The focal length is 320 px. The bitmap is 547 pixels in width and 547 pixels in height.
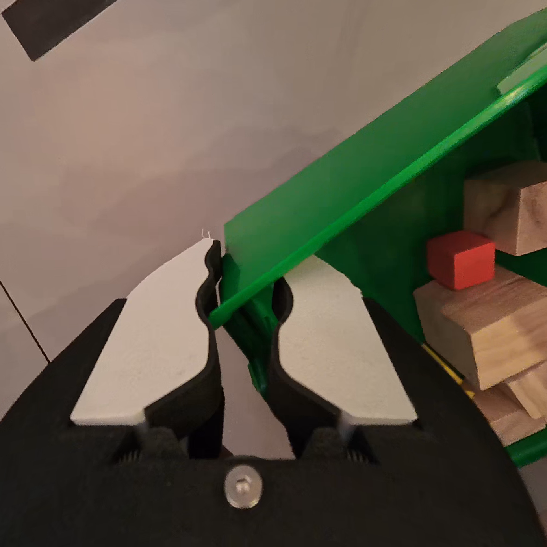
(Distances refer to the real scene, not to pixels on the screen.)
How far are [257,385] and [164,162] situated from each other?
22.6cm

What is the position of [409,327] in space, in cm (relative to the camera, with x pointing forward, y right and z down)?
(23.2, 9.3, 3.7)

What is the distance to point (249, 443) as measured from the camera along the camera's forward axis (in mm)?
315

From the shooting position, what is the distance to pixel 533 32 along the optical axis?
0.13 m

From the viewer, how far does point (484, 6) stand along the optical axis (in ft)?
0.83

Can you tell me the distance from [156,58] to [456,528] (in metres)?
0.33

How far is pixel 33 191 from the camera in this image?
0.28m

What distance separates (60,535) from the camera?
0.04 meters

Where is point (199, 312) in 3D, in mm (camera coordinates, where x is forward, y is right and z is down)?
(87, -21, 10)

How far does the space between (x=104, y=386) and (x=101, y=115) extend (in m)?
0.28

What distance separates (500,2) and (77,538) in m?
0.38

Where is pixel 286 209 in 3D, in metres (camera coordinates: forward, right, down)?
(0.134, 0.005, -0.027)

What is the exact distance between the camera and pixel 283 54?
25.8cm

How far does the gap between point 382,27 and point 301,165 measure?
12.1 centimetres

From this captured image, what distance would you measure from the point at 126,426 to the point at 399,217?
7.50 inches

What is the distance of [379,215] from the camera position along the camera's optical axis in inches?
7.98

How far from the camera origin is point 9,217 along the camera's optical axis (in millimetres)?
280

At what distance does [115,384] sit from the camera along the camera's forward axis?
0.07 m
